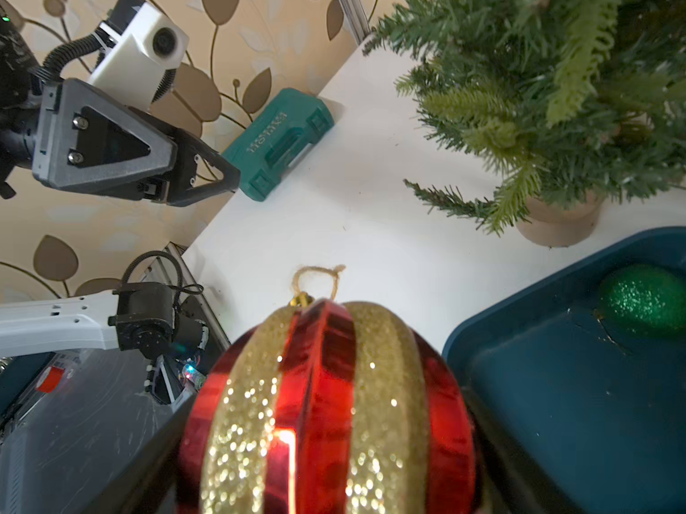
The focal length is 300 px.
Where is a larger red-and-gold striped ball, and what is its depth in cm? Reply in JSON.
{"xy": [329, 422], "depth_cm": 6.2}
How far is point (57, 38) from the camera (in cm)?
51.3
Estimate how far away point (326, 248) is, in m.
0.497
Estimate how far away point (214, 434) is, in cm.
6.5
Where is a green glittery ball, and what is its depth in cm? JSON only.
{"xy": [647, 300], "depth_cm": 24.4}
